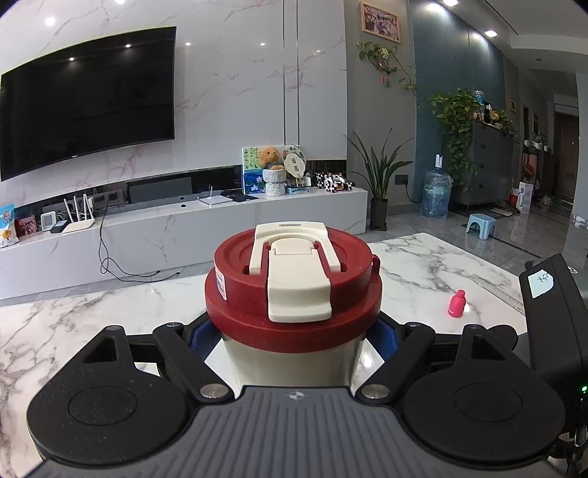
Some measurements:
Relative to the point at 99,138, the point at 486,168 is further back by 108.7 centimeters.
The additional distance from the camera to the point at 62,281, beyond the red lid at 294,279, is 93.9 centimeters.
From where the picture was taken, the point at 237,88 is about 135.6 centimeters away.
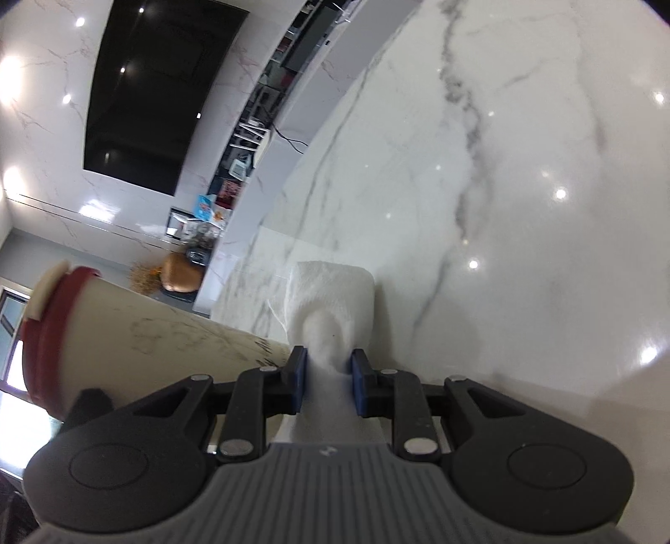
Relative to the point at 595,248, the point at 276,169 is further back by 132.3 centimeters.
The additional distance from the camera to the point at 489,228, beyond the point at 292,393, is 2.9 centimeters.
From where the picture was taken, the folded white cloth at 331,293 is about 13.8 centimeters away.
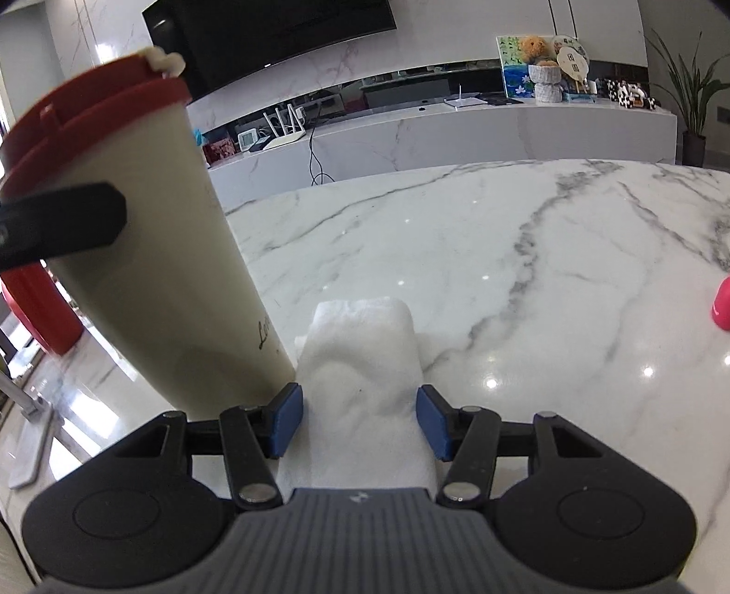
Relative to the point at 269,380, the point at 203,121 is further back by 138.6 centimeters.
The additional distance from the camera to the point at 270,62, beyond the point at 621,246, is 101.4 centimeters.
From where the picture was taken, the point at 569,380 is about 14.0 centimeters away.
